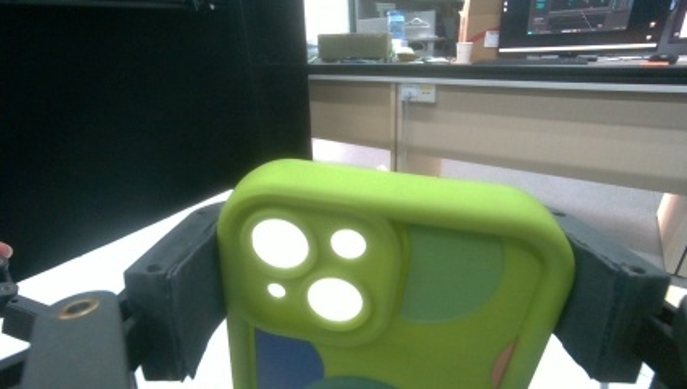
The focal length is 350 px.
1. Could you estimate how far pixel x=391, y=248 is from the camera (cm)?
7.6 centimeters.
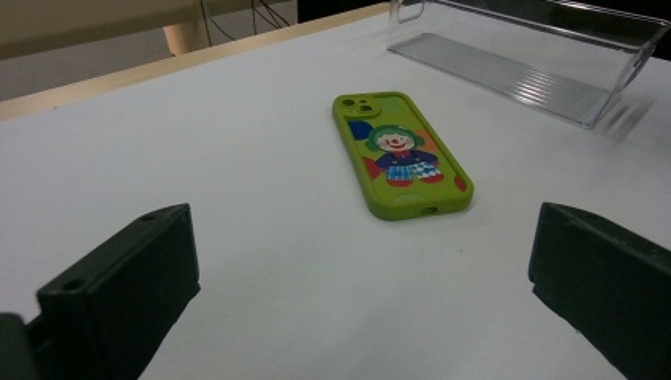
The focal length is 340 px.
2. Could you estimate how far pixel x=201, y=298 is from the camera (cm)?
18.7 centimeters.
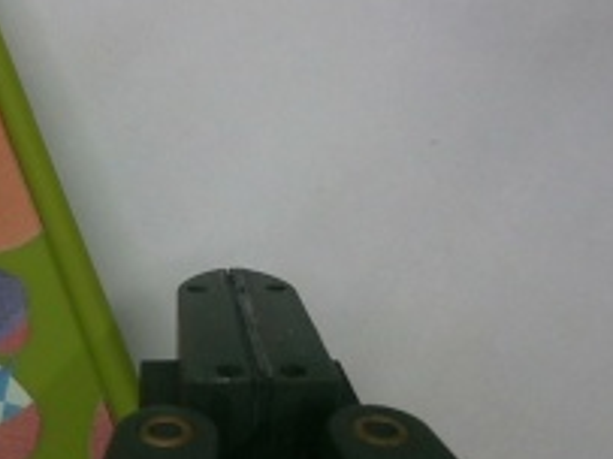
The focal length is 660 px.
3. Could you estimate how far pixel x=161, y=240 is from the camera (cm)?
12.6 centimeters.
